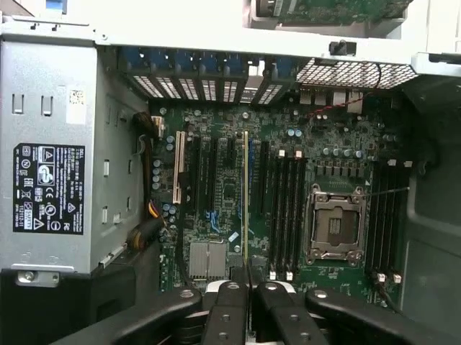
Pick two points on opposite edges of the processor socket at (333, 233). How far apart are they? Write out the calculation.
True span ≈ 8.2 cm
Edge pixels: (332, 259), (336, 193)
Span in the image = √((336 − 332)² + (259 − 193)²) = 66 px
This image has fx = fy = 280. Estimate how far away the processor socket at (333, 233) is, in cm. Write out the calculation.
Depth = focal length × true span ÷ span in the image = 280 × 8.2 ÷ 66 = 34.8 cm
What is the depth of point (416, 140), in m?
0.348
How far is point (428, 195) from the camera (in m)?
0.327
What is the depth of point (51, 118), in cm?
19.8
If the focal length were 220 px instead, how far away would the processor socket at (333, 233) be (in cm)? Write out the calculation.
Depth = focal length × true span ÷ span in the image = 220 × 8.2 ÷ 66 = 27.3 cm
